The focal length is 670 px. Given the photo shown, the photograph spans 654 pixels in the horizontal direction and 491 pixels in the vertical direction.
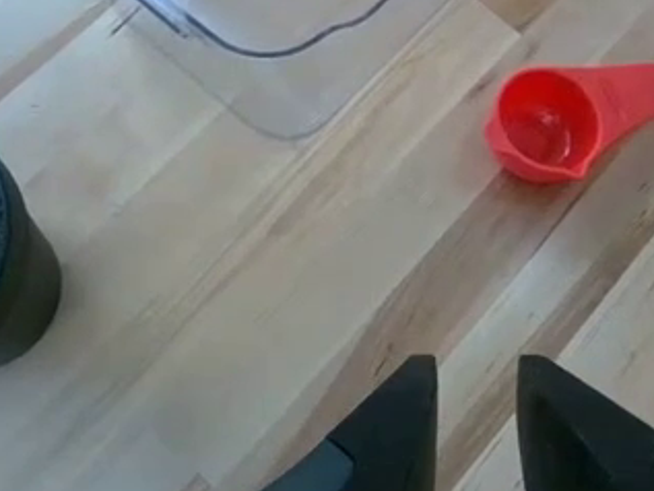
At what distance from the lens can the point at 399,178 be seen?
36.7 centimetres

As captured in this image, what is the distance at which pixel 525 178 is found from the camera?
364 mm

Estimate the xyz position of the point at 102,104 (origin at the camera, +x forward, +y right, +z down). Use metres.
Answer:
(0.382, -0.119, -0.075)

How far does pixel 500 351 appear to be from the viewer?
0.340 metres

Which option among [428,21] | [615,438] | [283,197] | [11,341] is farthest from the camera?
[428,21]

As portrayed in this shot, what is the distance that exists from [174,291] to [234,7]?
0.166 meters

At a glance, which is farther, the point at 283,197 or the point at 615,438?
the point at 283,197

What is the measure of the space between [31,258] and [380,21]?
22.5cm

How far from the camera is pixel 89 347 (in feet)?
1.144

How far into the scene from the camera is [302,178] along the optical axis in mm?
368

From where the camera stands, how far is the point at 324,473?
6.6cm

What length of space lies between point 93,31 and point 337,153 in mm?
151

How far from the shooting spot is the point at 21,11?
0.397 meters

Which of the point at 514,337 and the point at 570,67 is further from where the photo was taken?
the point at 570,67

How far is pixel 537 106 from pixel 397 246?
0.361ft

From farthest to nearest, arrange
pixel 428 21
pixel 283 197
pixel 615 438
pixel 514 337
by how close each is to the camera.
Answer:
pixel 428 21 > pixel 283 197 > pixel 514 337 > pixel 615 438

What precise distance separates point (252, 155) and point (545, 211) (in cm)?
16.3

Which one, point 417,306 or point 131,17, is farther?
point 131,17

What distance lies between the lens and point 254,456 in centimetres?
33.2

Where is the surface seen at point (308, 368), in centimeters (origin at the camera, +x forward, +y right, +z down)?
(34.2, -0.8, 6.2)

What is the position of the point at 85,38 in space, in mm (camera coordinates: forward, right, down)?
(392, -130, -113)

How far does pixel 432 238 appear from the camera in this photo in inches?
14.06

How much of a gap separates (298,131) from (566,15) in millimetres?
177
